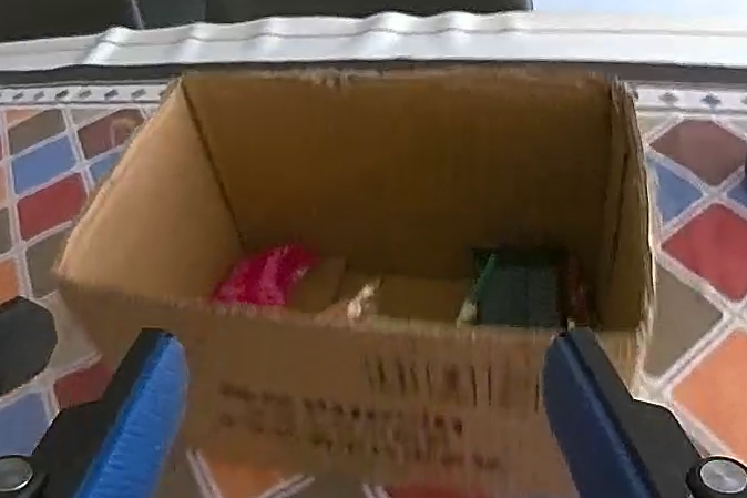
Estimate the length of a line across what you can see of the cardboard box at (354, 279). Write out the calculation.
Actual size ≈ 19.1 cm
Opposite edges: (347, 474), (363, 73)
Size in pixels = √((363 − 347)² + (474 − 73)²) = 401 px
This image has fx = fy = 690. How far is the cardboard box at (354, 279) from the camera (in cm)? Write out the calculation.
Distance from the camera = focal length × actual size ÷ size in pixels = 690 × 19.1 ÷ 401 = 32.9 cm
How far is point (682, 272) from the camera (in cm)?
38.3
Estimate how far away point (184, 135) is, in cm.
36.0
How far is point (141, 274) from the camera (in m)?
0.319
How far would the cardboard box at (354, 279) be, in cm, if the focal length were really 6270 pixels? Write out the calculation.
Distance from the camera = focal length × actual size ÷ size in pixels = 6270 × 19.1 ÷ 401 = 298.6 cm
